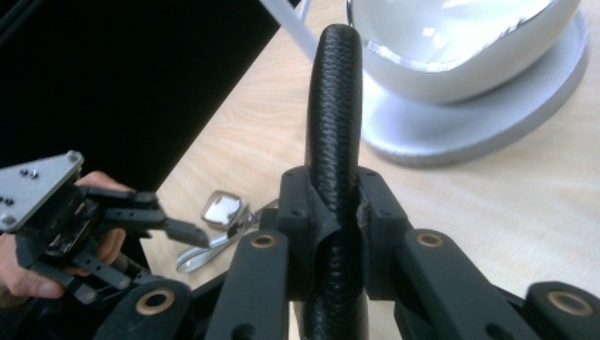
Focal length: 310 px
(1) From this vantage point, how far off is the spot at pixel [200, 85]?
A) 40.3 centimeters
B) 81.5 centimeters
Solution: B
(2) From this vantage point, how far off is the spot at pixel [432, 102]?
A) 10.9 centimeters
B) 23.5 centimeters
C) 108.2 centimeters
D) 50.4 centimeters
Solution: B
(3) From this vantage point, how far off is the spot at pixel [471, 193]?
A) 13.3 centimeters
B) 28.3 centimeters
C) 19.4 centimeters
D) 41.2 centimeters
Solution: C
